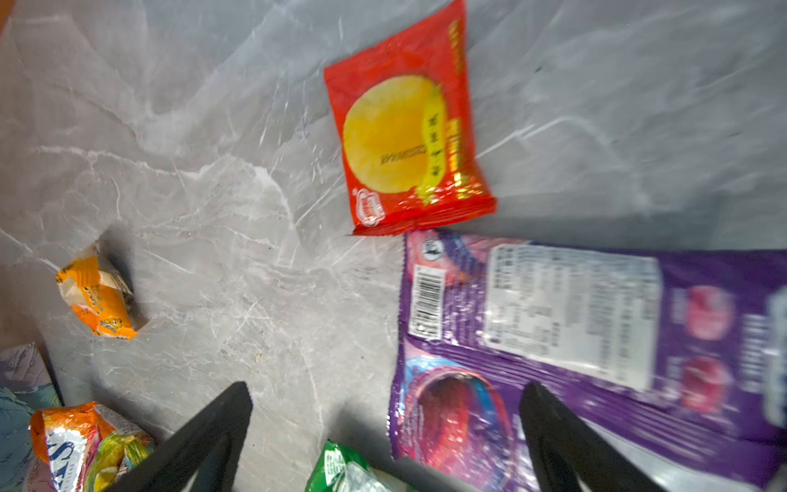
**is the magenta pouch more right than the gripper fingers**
Yes

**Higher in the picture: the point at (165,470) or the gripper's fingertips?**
The gripper's fingertips

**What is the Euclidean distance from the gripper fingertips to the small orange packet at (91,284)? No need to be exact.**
Roughly 11 in

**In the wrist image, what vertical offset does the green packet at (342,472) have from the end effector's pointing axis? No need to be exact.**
4 in down

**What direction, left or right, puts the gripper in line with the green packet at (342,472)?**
Left

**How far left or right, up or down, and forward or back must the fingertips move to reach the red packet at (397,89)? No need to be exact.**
0 in to the right / 4 in up / 4 in forward

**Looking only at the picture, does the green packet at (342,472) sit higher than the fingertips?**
No

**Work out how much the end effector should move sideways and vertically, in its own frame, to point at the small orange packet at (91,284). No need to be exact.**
10 in to the left / 2 in down

